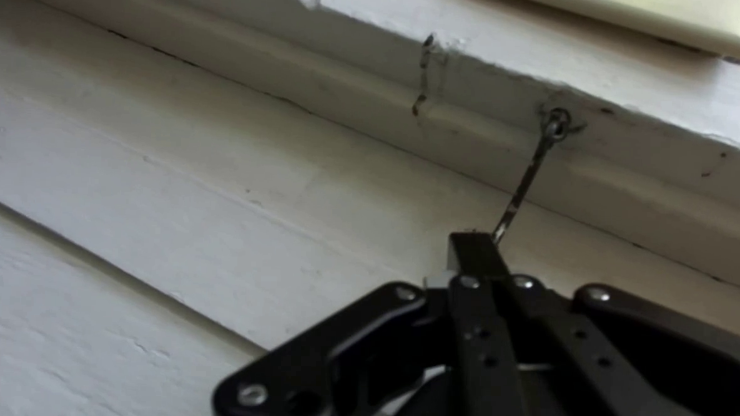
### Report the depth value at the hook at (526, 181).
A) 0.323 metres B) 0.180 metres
B

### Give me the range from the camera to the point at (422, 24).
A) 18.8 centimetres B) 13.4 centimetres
A

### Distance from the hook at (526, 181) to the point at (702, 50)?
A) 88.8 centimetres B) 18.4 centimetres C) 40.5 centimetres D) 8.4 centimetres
D

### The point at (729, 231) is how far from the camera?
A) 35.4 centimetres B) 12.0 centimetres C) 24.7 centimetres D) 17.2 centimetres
D

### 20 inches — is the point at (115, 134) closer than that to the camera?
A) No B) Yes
B

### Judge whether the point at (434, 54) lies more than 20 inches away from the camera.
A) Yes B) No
B

